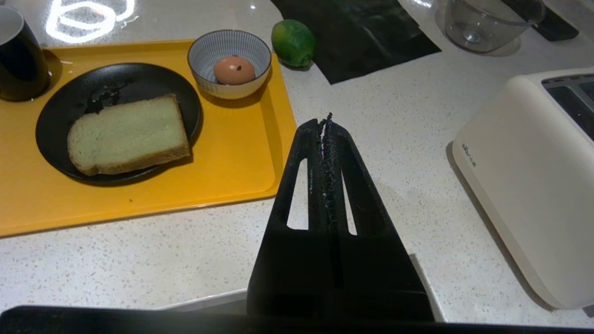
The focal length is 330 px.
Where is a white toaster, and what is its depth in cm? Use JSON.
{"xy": [541, 179], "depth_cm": 33.3}
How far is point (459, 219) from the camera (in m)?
0.42
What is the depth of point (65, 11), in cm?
57.6
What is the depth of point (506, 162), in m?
0.37
